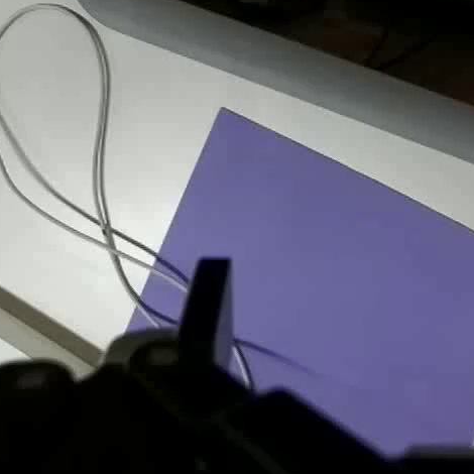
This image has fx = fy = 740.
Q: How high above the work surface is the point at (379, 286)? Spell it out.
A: Zero centimetres
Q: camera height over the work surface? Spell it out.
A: Fifty centimetres
